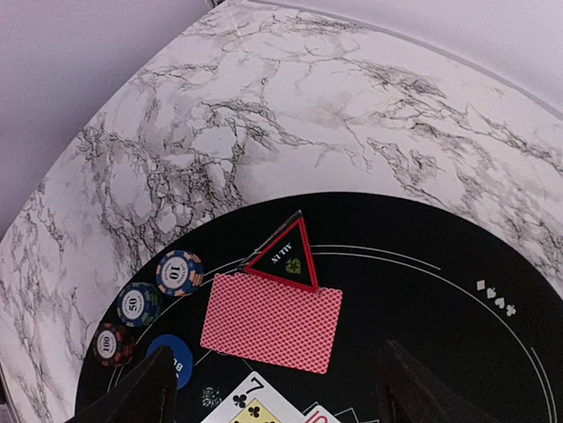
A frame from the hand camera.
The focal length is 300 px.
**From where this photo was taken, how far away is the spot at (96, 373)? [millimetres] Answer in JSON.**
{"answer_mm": 238}

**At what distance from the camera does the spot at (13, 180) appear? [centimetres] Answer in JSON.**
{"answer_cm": 40.5}

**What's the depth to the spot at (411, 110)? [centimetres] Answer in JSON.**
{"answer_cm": 26.4}

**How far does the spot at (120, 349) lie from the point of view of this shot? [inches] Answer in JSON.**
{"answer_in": 8.8}

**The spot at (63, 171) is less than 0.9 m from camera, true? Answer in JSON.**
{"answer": true}

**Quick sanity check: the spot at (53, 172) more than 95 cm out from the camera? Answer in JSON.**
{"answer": false}

